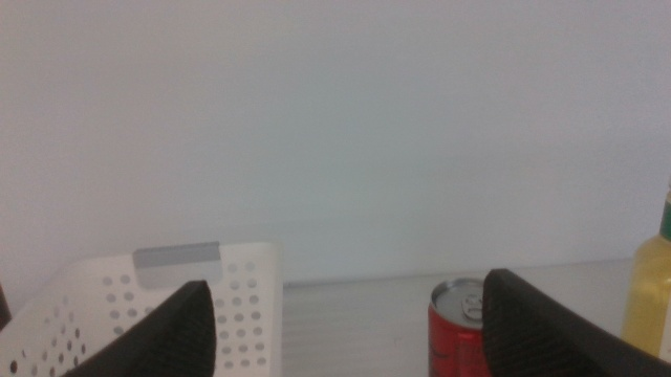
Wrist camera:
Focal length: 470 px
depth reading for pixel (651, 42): 538 mm.
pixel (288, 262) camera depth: 620 mm.
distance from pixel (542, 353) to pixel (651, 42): 585 mm.
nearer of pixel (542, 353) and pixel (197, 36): Pixel (542, 353).
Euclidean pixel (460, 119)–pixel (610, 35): 186 mm.
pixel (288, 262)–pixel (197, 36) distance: 296 mm.
